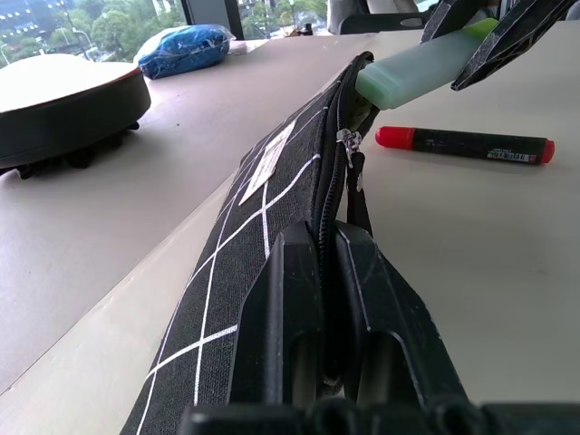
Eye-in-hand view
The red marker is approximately 0.7 in in width.
